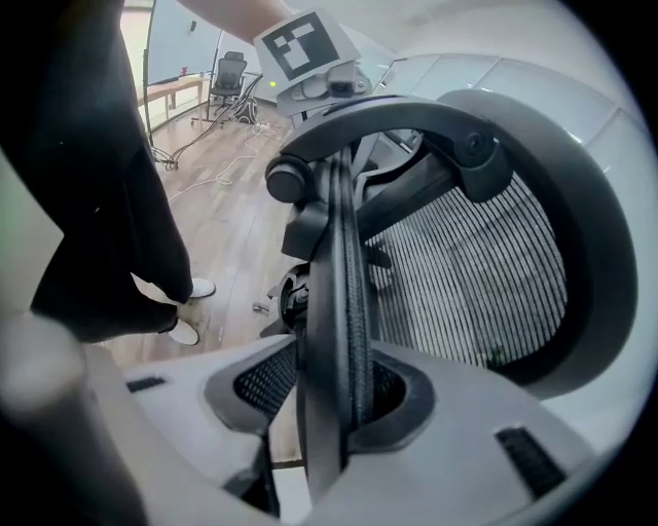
How far does the camera sit from pixel <231, 136>, in feet? No need to be exact. Tell me briefly.
Answer: Roughly 5 feet from the viewpoint.
which of pixel <269, 276> and pixel <236, 290> does the camera see from farther away
Tell me briefly.
Answer: Pixel <269, 276> lies farther out.
Tell me the distance from the camera to pixel <210, 146>. (in feet) No need to be exact. Tell me briefly.
Answer: I'd estimate 5 feet.
What is the distance between the camera and pixel <261, 173>, in feet? No need to be exact. Tell me briefly.
Answer: It's roughly 5 feet from the lens.
